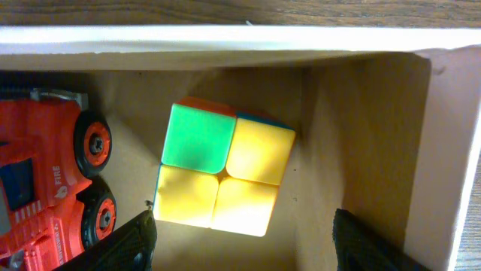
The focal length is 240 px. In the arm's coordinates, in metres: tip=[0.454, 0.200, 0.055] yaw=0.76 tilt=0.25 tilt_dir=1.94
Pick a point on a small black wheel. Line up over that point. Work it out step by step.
Small black wheel: at (92, 135)
Where the gripper would land: (235, 212)
Gap right in the image ≈ -0.069 m
Gap up in the image ≈ 0.027 m
Image right, in the arm's axes = (cos(yaw), sin(yaw)) = (cos(0.76), sin(0.76)) = (0.725, 0.689)
Image up, in the arm's axes = (-sin(yaw), cos(yaw)) = (-0.689, 0.725)
Move = gap right × image right + gap up × image up = -0.069 × (0.725, 0.689) + 0.027 × (-0.689, 0.725) = (-0.069, -0.028) m
Goal = tip + move = (0.454, 0.200) + (-0.069, -0.028) = (0.385, 0.172) m
Distance to move = √((-0.069)² + (-0.028)²) = 0.074 m
Lined up before the move (within 0.02 m)? 0.074 ≥ 0.02, so no
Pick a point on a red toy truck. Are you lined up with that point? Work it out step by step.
Red toy truck: at (57, 207)
Where the gripper would land: (235, 212)
Gap right in the image ≈ -0.076 m
Gap up in the image ≈ 0.001 m
Image right, in the arm's axes = (cos(yaw), sin(yaw)) = (cos(0.76), sin(0.76)) = (0.725, 0.689)
Image up, in the arm's axes = (-sin(yaw), cos(yaw)) = (-0.689, 0.725)
Move = gap right × image right + gap up × image up = -0.076 × (0.725, 0.689) + 0.001 × (-0.689, 0.725) = (-0.056, -0.052) m
Goal = tip + move = (0.454, 0.200) + (-0.056, -0.052) = (0.398, 0.148) m
Distance to move = √((-0.056)² + (-0.052)²) = 0.076 m
Lined up (within 0.02 m)? 0.076 ≥ 0.02, so no
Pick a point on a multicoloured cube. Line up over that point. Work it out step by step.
Multicoloured cube: at (228, 146)
Where the gripper would land: (235, 212)
Gap right in the image ≈ -0.004 m
Gap up in the image ≈ 0.028 m
Image right, in the arm's axes = (cos(yaw), sin(yaw)) = (cos(0.76), sin(0.76)) = (0.725, 0.689)
Image up, in the arm's axes = (-sin(yaw), cos(yaw)) = (-0.689, 0.725)
Move = gap right × image right + gap up × image up = -0.004 × (0.725, 0.689) + 0.028 × (-0.689, 0.725) = (-0.022, 0.018) m
Goal = tip + move = (0.454, 0.200) + (-0.022, 0.018) = (0.432, 0.218) m
Distance to move = √((-0.022)² + 0.018²) = 0.028 m
Lined up before the move (within 0.02 m)? 0.028 ≥ 0.02, so no
